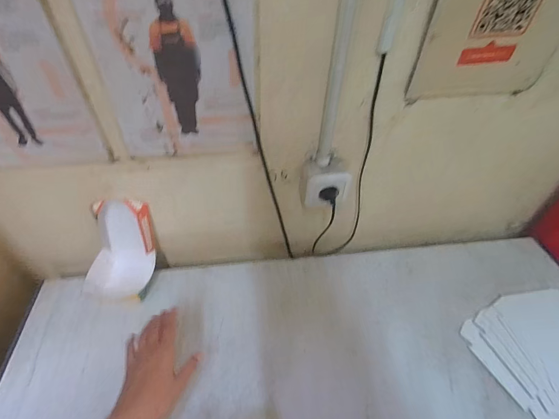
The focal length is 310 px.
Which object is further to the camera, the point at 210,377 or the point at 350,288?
the point at 350,288

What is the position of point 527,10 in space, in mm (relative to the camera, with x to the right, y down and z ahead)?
(316, -255, 424)

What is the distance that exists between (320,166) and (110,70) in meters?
0.35

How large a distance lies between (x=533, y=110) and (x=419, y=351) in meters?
0.50

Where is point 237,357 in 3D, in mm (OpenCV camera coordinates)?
(-75, 255, 536)

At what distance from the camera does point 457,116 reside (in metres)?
0.58

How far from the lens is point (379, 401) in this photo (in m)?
0.51

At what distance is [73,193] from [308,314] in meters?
0.49

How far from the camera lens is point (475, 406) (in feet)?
1.68

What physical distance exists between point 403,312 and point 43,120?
2.239 ft

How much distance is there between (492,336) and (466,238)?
10.57 inches

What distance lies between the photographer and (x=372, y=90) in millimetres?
483

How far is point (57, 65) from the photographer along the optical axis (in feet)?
1.28

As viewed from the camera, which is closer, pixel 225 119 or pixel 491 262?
pixel 225 119

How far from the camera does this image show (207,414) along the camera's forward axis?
1.559 feet

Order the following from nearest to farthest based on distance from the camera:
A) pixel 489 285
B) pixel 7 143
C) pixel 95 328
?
pixel 7 143 → pixel 95 328 → pixel 489 285

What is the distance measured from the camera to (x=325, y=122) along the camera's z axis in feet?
1.70

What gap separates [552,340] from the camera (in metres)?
0.60

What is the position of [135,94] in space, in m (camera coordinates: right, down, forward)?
(-0.205, -0.163, 0.432)

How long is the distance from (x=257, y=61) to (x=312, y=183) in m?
0.22

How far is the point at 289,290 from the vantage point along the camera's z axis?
2.062 feet

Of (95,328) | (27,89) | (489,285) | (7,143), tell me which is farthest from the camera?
(489,285)
